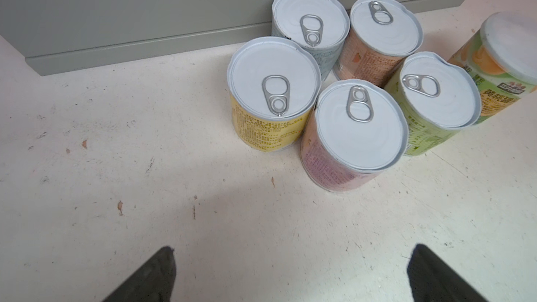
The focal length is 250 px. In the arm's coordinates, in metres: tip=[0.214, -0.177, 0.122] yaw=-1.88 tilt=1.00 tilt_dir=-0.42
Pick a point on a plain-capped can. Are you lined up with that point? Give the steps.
Plain-capped can: pixel (434, 92)
Going straight down, the gripper lands at: (262, 269)
Error right in the image ~ 0.139 m
Error up in the image ~ 0.124 m
Image right, in the arm's axes = (cos(yaw), sin(yaw)) = (cos(-1.88), sin(-1.88)) = (-0.304, -0.953)
Image up, in the arm's axes = (-sin(yaw), cos(yaw)) = (0.953, -0.304)
Move = error right * image right + error up * image up = 0.139 * (-0.304, -0.953) + 0.124 * (0.953, -0.304) = (0.076, -0.170) m
Target = tip + move = (0.214, -0.177) + (0.076, -0.170) = (0.290, -0.347) m
Length of the move = sqrt(0.076**2 + (-0.170)**2) = 0.186 m
Lined up (within 0.02 m)? 0.186 >= 0.02, so no
